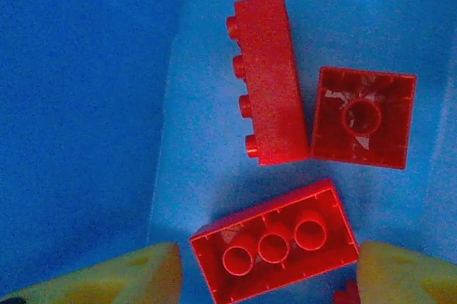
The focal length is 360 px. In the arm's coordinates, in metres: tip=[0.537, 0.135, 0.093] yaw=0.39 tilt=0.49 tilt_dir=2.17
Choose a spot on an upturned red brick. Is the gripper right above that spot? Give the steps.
Upturned red brick: at (277, 242)
Spot straight below the gripper: (283, 214)
Gap right in the image ≈ -0.002 m
Gap up in the image ≈ -0.011 m
Image right, in the arm's axes = (cos(yaw), sin(yaw)) = (cos(0.39), sin(0.39)) = (0.925, 0.380)
Image up, in the arm's axes = (-sin(yaw), cos(yaw)) = (-0.380, 0.925)
Move = gap right * image right + gap up * image up = -0.002 * (0.925, 0.380) + (-0.011) * (-0.380, 0.925) = (0.002, -0.011) m
New position = tip + move = (0.537, 0.135) + (0.002, -0.011) = (0.539, 0.124) m
Distance to move = sqrt(0.002^2 + (-0.011)^2) = 0.011 m
Lined up (within 0.02 m)? 0.011 < 0.02, so yes
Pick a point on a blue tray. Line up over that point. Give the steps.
Blue tray: at (63, 89)
Spot straight below the gripper: (283, 214)
Gap right in the image ≈ -0.059 m
Gap up in the image ≈ 0.047 m
Image right, in the arm's axes = (cos(yaw), sin(yaw)) = (cos(0.39), sin(0.39)) = (0.925, 0.380)
Image up, in the arm's axes = (-sin(yaw), cos(yaw)) = (-0.380, 0.925)
Move = gap right * image right + gap up * image up = -0.059 * (0.925, 0.380) + 0.047 * (-0.380, 0.925) = (-0.072, 0.021) m
New position = tip + move = (0.537, 0.135) + (-0.072, 0.021) = (0.465, 0.156) m
Distance to move = sqrt((-0.072)^2 + 0.021^2) = 0.075 m
Lined up before the move (within 0.02 m)? 0.075 >= 0.02, so no
